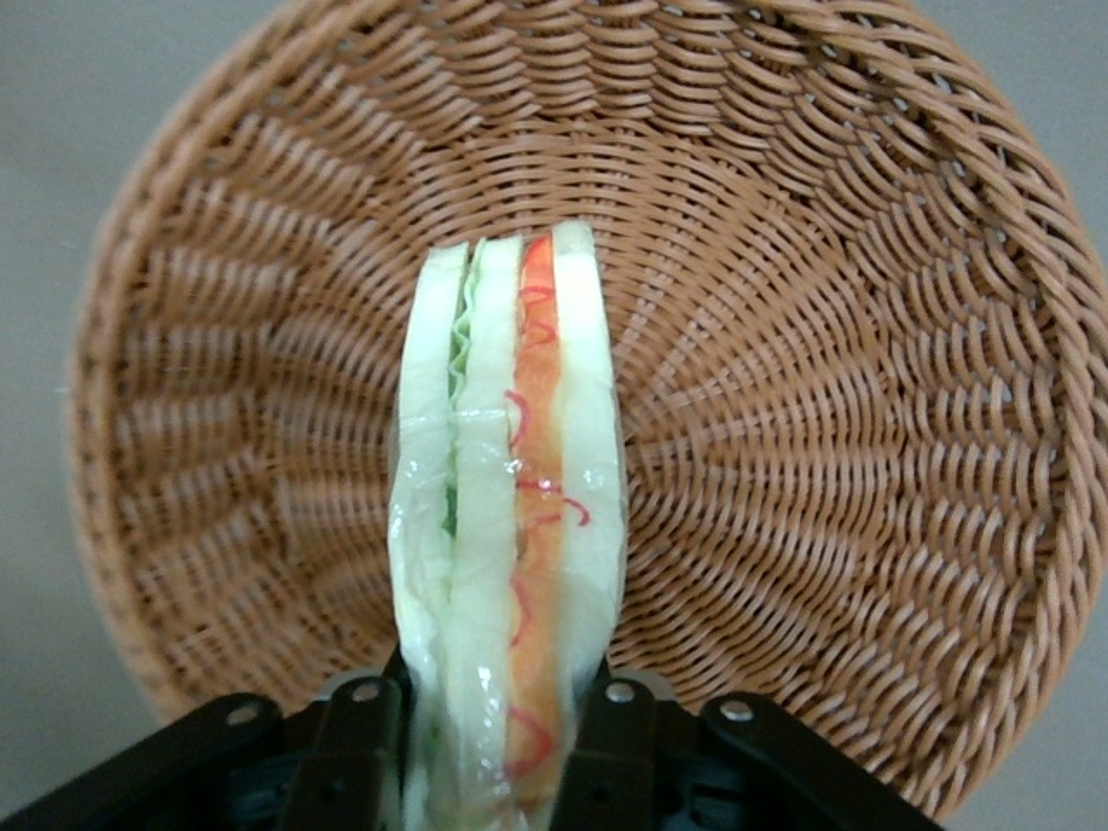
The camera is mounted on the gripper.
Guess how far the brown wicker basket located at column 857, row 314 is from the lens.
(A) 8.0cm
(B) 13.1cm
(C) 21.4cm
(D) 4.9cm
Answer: (C)
